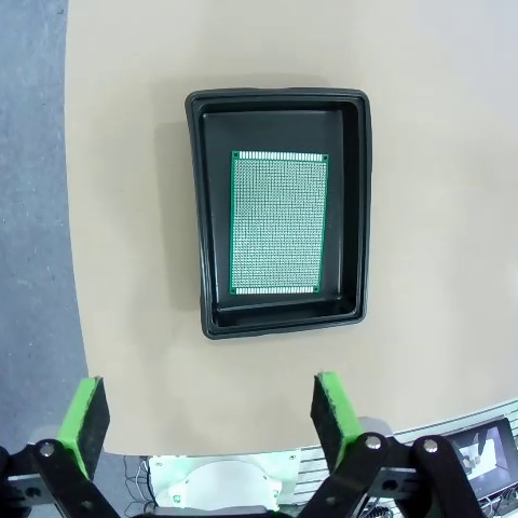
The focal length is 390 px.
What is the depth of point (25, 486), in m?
0.089
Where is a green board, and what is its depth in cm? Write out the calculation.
Location: (277, 188)
Edges: (275, 294), (280, 153)
Size in the image = sqrt((280 - 275)**2 + (294 - 153)**2) = 141 px
True size ~ 11.9 cm
Depth = focal length * true size / size in the image = 390 * 11.9 / 141 = 32.9 cm
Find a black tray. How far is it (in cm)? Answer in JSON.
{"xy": [325, 121], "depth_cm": 29.0}
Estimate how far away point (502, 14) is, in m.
0.261
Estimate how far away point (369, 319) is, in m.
0.349
